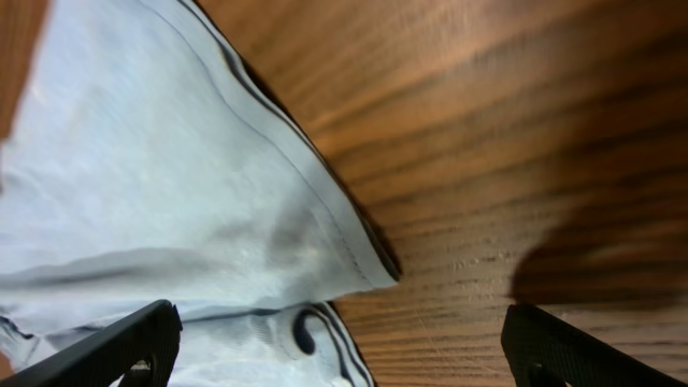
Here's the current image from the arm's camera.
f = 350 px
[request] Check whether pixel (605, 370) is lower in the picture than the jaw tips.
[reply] Yes.
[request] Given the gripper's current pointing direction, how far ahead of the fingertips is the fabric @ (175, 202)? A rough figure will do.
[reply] 70 mm forward.
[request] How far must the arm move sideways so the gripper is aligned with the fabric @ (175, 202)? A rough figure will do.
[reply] My estimate is 76 mm to the left.
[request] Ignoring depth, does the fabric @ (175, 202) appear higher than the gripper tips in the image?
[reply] Yes.
